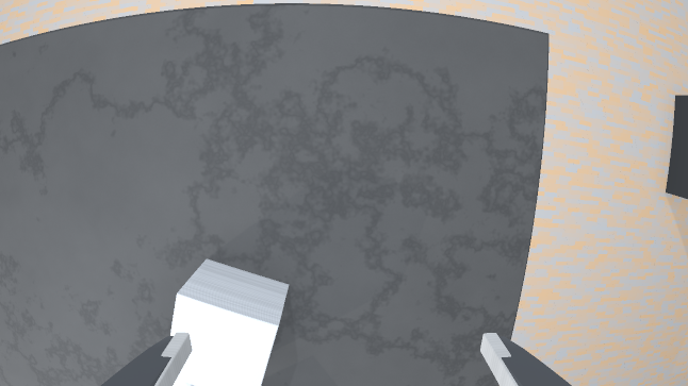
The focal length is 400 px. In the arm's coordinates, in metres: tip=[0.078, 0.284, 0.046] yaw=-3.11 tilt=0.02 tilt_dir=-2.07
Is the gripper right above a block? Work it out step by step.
Block: pixel (228, 328)
Spot straight below the gripper: (333, 237)
Error right in the picture: about -0.054 m
Error up in the picture: about -0.032 m
Picture right, in the arm's axes = (cos(yaw), sin(yaw)) = (cos(-3.11), sin(-3.11)) = (-1.000, -0.032)
Picture up, in the arm's axes = (-sin(yaw), cos(yaw)) = (0.032, -1.000)
Move = error right * picture right + error up * picture up = -0.054 * (-1.000, -0.032) + (-0.032) * (0.032, -1.000) = (0.053, 0.034) m
Goal = tip + move = (0.078, 0.284) + (0.053, 0.034) = (0.131, 0.318) m
Distance to move = sqrt(0.053^2 + 0.034^2) = 0.063 m
Lined up (within 0.02 m)? 0.063 >= 0.02, so no
